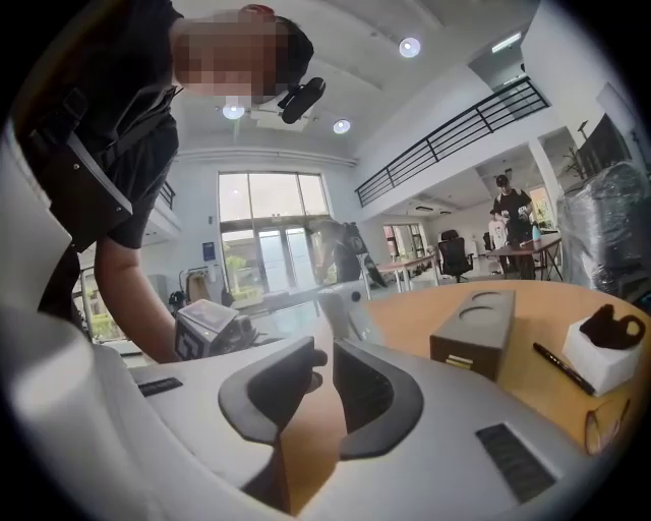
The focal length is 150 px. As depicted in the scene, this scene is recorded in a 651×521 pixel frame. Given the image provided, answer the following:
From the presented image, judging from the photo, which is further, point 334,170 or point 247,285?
point 334,170

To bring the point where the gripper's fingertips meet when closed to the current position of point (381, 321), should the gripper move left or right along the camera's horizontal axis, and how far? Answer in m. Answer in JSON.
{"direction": "right", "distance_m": 0.211}

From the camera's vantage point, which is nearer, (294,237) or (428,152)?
(428,152)

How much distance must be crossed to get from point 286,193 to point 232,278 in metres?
3.414

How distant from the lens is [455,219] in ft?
21.464

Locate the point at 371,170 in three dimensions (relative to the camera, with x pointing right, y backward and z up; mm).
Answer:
(1831, -5371, 3465)

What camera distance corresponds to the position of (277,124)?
3693 mm

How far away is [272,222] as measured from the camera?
16.042 feet

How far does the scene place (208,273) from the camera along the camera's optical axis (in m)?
3.482

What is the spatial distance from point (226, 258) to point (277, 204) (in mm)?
2480

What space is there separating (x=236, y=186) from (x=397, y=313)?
18.503 ft

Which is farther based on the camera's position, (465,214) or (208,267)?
(465,214)

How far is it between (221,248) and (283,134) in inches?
179.80

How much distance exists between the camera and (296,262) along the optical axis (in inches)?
202.49

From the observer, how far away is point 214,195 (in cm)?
385.6

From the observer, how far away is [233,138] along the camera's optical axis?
365.6 cm

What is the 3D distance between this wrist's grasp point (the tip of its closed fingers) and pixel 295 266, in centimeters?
510.4

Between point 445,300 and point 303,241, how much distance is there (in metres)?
5.067

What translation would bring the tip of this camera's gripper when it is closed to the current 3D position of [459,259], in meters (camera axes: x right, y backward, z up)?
(2.748, -2.432, 0.031)

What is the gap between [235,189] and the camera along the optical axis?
435.4 centimetres

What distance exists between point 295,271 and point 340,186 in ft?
12.718

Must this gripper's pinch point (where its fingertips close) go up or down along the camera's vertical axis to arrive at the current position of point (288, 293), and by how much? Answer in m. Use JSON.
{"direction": "down", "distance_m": 0.341}

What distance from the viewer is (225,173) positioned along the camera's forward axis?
4199mm

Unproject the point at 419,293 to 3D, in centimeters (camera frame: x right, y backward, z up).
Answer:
(48.4, -70.1, -17.7)

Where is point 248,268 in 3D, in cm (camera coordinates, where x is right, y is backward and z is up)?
(-230.5, -434.7, -27.9)
